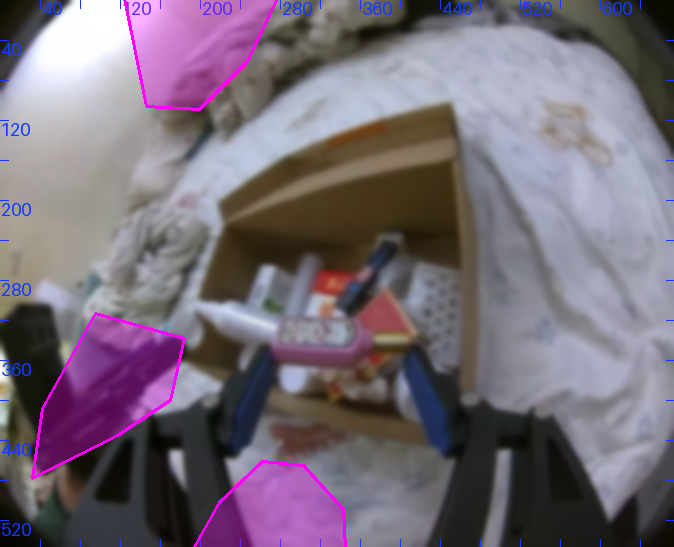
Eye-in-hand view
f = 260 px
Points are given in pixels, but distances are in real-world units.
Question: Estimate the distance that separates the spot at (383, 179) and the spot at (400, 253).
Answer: 7.2 centimetres

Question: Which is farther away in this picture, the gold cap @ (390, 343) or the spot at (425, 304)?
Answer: the spot at (425, 304)

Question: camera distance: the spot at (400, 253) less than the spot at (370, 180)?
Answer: no

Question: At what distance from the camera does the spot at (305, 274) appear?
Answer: 28.8 centimetres

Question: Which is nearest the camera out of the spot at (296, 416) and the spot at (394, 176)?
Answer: the spot at (394, 176)

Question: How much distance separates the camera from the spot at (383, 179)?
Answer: 19.1 centimetres

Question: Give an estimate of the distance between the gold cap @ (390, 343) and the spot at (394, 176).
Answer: 13.1 centimetres

